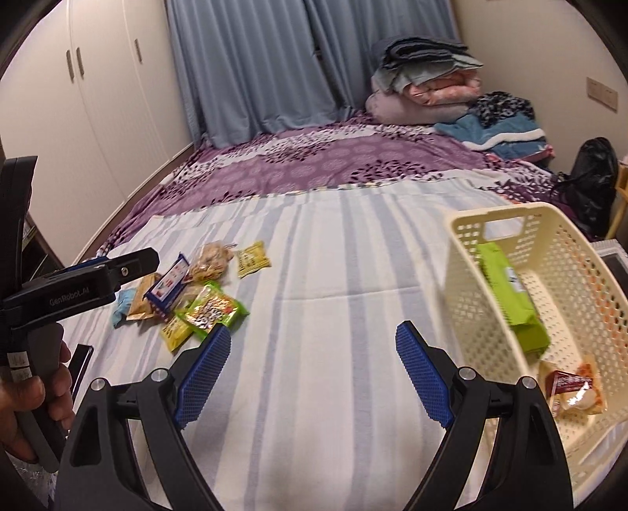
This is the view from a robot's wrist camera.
| the green packet located at (510, 299) z distance from camera | 0.130 m |
| the basket located at (463, 252) vs the surface at (237, 348) farther | the surface at (237, 348) |
| 3D distance between the green packet located at (510, 299) and the surface at (396, 426) | 0.147 m |
| camera range to the surface at (298, 325) | 0.283 m |
